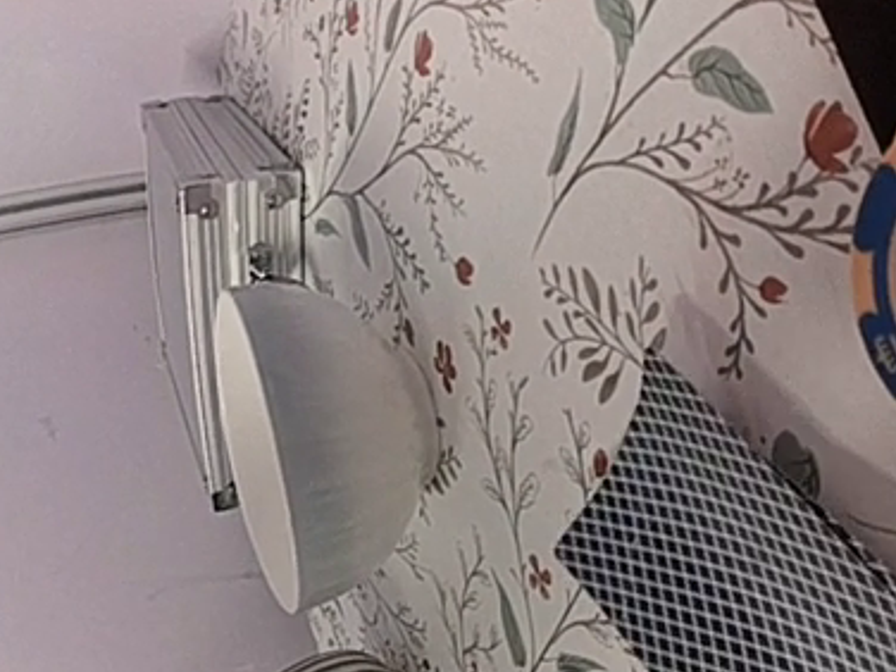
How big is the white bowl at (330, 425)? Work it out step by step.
True size ~ 10.0 cm
Opposite edges: (301, 287), (362, 578)
Size in pixels = sqrt((362 - 301)**2 + (578 - 287)**2) = 297 px
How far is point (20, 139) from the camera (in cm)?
52.1
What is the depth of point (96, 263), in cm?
64.4
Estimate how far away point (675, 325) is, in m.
0.166
